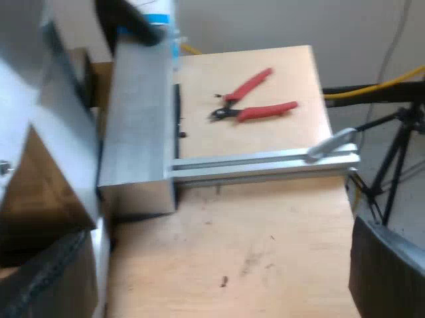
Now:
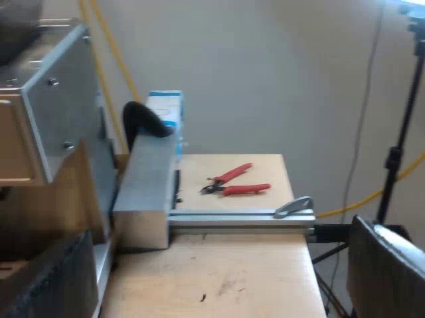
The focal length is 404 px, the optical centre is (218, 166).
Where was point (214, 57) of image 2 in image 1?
out of view
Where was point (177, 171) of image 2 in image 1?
[177, 87]
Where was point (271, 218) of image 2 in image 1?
[303, 162]
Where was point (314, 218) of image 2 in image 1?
[358, 158]
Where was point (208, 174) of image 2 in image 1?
[217, 89]
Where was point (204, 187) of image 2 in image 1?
[213, 111]
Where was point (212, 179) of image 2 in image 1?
[223, 97]
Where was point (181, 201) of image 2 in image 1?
[185, 135]
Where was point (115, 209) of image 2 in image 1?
[102, 183]
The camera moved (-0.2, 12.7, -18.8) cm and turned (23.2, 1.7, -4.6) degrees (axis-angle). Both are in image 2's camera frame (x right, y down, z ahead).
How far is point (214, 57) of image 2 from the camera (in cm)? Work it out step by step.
In image 1: out of view, so can't triangulate
Depth ≈ 127.1 cm
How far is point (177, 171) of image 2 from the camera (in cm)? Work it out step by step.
In image 1: (177, 87)
Lens distortion: small
Corrected for the turn = (177, 87) rotated by (-23.2, -1.7, 4.6) degrees = (164, 249)
Shift in y = 249 − 171 = 78 px
Pixels from centre = 249 − 166 = 83 px
Depth = (focal length × move down − pixels from centre × move ahead) / shift = (404 × 12.7 − 83 × (-18.8)) / 78 = (5130.8 − (-1560.4)) / 78 = 6691.2 / 78 = 85.8 cm
